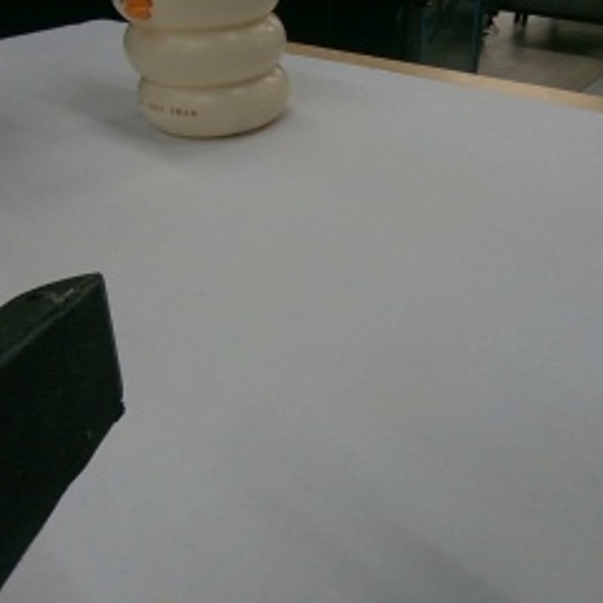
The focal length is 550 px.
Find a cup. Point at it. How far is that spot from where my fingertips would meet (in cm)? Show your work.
Where the fingertips would meet: at (391, 343), depth: about 11.2 cm
Cup: at (209, 66), depth: about 32.5 cm
Forward = object depth - fingertip depth = 32.5 - 11.2 = 21.3 cm
Right of the fingertips: about -9.1 cm
Down from the fingertips: about -15.0 cm
Distance = sqrt(forward^2 + right^2 + down^2) = sqrt(21.3^2 + (-9.1)^2 + (-15.0)^2) = 27.6 cm
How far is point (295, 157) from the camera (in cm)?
33.3
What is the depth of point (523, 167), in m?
0.314
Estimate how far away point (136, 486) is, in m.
0.155
